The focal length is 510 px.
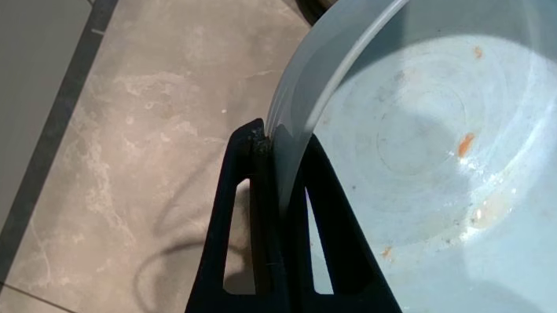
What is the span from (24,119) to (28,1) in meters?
0.12

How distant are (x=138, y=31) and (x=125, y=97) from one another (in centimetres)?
9.3

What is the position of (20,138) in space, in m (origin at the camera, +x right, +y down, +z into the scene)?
(-0.270, -0.019, 0.511)

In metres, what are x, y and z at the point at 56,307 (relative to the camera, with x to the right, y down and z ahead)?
(-0.285, 0.195, 0.628)

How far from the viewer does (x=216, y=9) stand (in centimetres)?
69.4

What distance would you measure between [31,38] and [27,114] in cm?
8.2

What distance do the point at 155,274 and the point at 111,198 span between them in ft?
0.37

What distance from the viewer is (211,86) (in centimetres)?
67.9

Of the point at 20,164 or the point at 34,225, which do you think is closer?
the point at 20,164

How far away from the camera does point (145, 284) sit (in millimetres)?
640

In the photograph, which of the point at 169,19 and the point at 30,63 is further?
the point at 169,19

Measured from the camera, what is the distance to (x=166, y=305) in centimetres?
63.9

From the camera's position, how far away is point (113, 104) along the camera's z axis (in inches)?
26.40

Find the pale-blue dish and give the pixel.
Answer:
(511, 142)

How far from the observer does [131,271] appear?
641 mm

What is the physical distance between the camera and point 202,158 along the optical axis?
2.187ft

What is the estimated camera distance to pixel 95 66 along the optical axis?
0.68 meters
